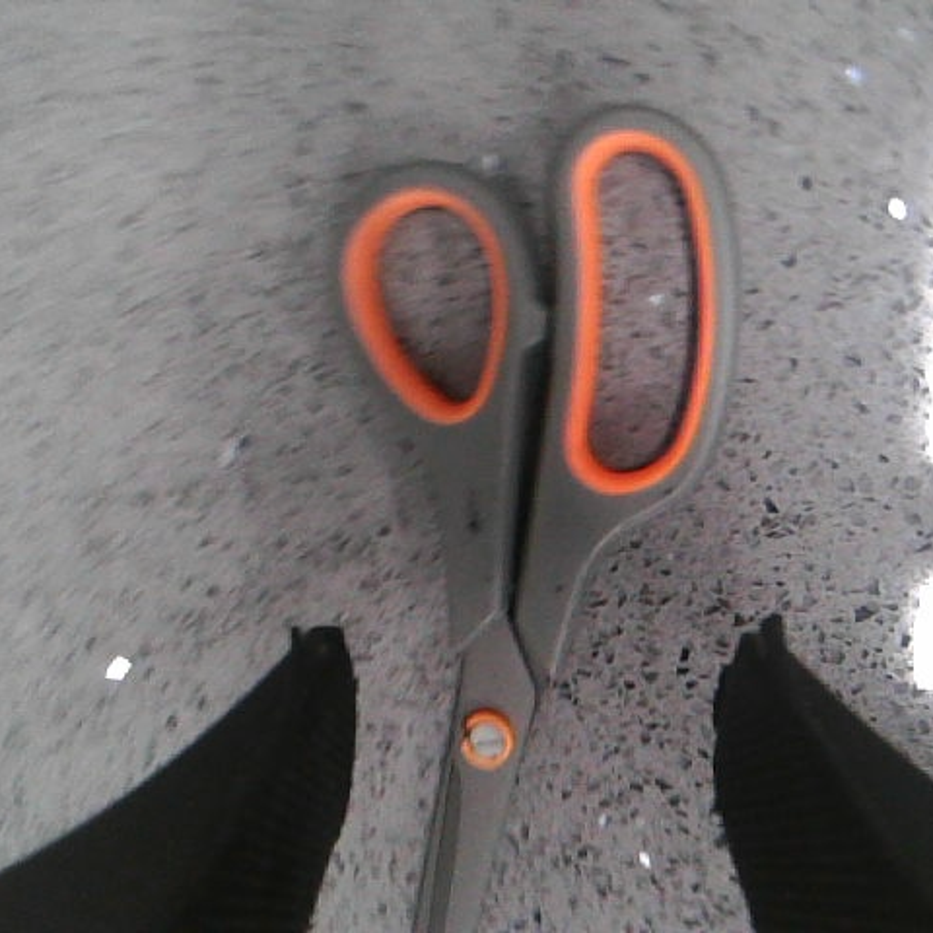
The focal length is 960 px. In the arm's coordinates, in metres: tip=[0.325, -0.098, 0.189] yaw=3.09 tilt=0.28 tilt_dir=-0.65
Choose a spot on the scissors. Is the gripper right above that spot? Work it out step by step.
Scissors: at (529, 500)
Going straight down, the gripper lands at: (613, 542)
Error right in the image ≈ -0.017 m
Error up in the image ≈ 0.006 m
Image right, in the arm's axes = (cos(yaw), sin(yaw)) = (cos(3.09), sin(3.09)) = (-0.999, 0.052)
Image up, in the arm's axes = (-sin(yaw), cos(yaw)) = (-0.052, -0.999)
Move = error right × image right + error up × image up = -0.017 × (-0.999, 0.052) + 0.006 × (-0.052, -0.999) = (0.017, -0.007) m
New position = tip + move = (0.325, -0.098) + (0.017, -0.007) = (0.342, -0.105) m
Length of the move = √(0.017² + (-0.007)²) = 0.018 m
Lined up (within 0.02 m)? 0.018 < 0.02, so yes
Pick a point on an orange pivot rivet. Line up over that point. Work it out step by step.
Orange pivot rivet: at (486, 729)
Going straight down, the gripper lands at: (613, 542)
Error right in the image ≈ -0.023 m
Error up in the image ≈ -0.040 m
Image right, in the arm's axes = (cos(yaw), sin(yaw)) = (cos(3.09), sin(3.09)) = (-0.999, 0.052)
Image up, in the arm's axes = (-sin(yaw), cos(yaw)) = (-0.052, -0.999)
Move = error right × image right + error up × image up = -0.023 × (-0.999, 0.052) + (-0.040) × (-0.052, -0.999) = (0.025, 0.039) m
New position = tip + move = (0.325, -0.098) + (0.025, 0.039) = (0.350, -0.059) m
Length of the move = √(0.025² + 0.039²) = 0.046 m
Lined up before the move (within 0.02 m)? 0.046 ≥ 0.02, so no
